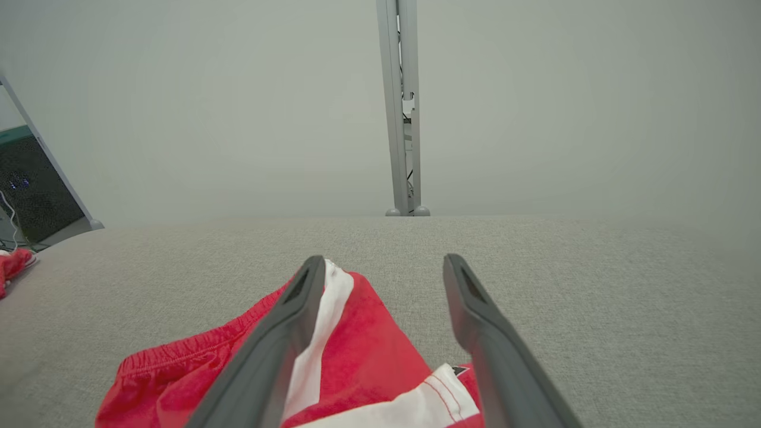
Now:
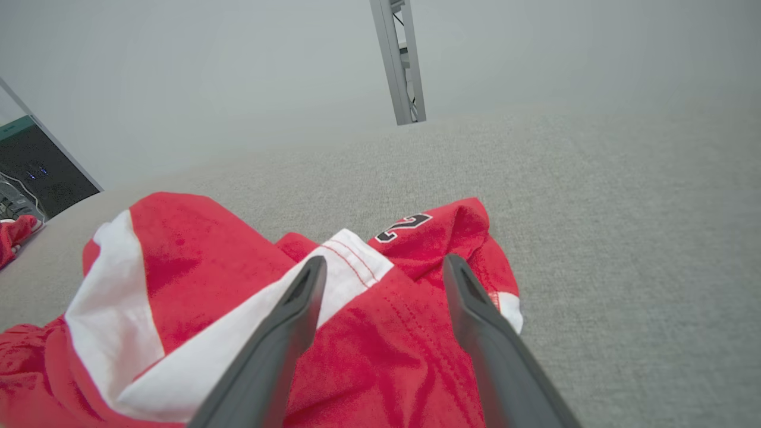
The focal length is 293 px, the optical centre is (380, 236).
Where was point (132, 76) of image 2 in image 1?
[152, 122]
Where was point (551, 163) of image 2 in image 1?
[532, 292]
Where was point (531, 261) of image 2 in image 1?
hidden
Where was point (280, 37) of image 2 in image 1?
[301, 115]
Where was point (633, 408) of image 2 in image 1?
out of view
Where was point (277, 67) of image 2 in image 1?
[293, 138]
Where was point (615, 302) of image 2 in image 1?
out of view
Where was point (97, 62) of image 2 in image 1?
[120, 103]
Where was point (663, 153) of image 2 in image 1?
[621, 296]
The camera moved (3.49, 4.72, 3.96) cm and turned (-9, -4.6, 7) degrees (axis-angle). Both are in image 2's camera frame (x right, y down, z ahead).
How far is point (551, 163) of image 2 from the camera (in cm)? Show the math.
Match in image 1: (532, 292)
Lens distortion: small
Corrected for the turn = (532, 292) rotated by (9, 4.6, -7) degrees = (564, 226)
Shift in y = 226 − 163 = 63 px
Pixels from centre = 226 − 236 = -10 px
Depth = (focal length × move down − pixels from centre × move ahead) / shift = (293 × 4.72 − (-10) × 3.96) / 63 = (1382.96 − (-39.6)) / 63 = 1422.56 / 63 = 22.6 cm
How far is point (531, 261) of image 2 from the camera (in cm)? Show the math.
Match in image 1: hidden, so can't triangulate
Depth by eye ≈ 16.0 cm
